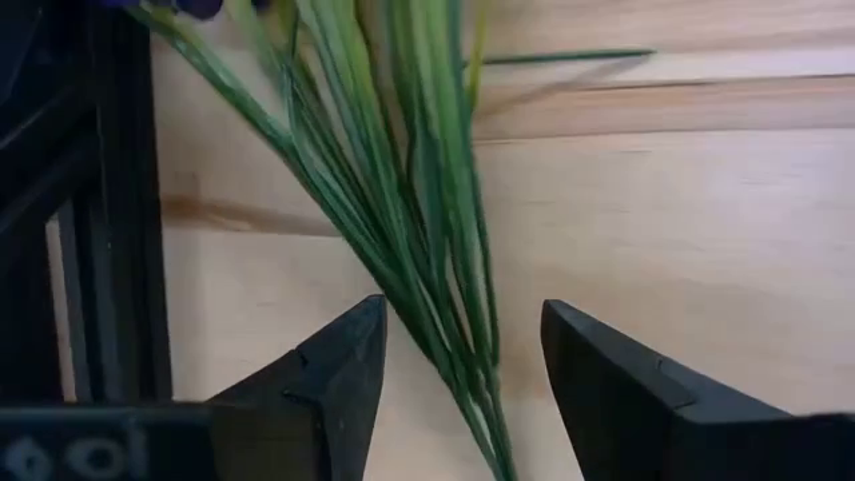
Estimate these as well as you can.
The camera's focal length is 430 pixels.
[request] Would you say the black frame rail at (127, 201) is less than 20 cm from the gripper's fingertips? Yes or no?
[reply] yes
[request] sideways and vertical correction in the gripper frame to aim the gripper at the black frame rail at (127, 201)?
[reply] left 10.9 cm and up 2.1 cm
